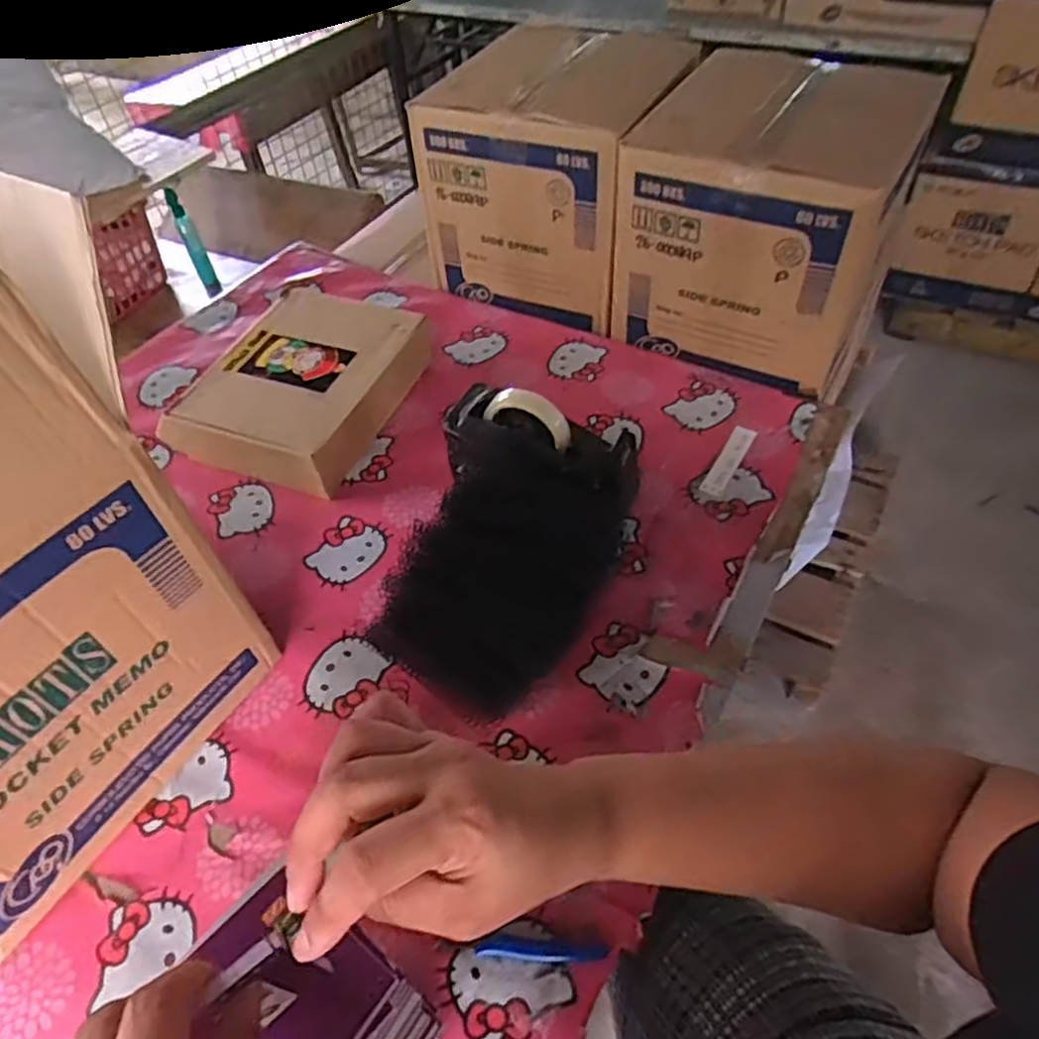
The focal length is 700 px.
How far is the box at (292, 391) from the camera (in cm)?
87.2
